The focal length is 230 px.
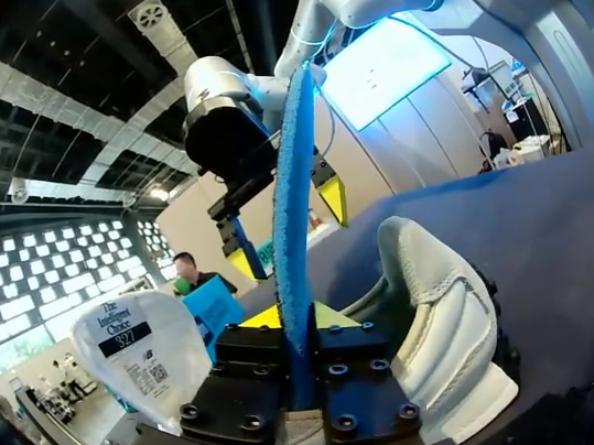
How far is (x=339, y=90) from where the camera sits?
5.674ft

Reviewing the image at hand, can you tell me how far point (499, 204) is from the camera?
233mm

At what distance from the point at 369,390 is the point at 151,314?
0.122 meters

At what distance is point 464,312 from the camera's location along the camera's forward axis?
0.236 ft

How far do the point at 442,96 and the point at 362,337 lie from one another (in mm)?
2881

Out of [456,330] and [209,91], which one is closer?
[456,330]

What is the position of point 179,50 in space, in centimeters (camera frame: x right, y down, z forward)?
(-265.5, -378.7, 361.7)

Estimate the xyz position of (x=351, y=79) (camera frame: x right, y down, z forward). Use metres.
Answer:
(0.445, -1.180, 1.635)

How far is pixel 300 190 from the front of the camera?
0.277ft

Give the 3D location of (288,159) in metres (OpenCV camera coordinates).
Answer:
(-0.003, -0.023, 0.084)

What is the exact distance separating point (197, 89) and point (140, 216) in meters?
8.237

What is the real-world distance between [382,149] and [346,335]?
231.9 cm

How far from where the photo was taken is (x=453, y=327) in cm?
6.9

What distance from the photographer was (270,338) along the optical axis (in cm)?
8.0

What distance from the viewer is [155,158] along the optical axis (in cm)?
575.5

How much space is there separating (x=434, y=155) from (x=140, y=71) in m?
5.835

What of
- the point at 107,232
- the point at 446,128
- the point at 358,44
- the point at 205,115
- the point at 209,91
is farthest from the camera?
the point at 107,232

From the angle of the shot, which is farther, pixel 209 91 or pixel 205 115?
pixel 209 91

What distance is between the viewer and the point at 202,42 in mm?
3785

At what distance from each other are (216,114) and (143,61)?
573.4 centimetres

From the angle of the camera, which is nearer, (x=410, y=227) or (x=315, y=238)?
(x=410, y=227)

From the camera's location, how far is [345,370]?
6.2cm

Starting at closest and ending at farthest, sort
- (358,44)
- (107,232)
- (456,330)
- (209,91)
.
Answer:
(456,330), (209,91), (358,44), (107,232)
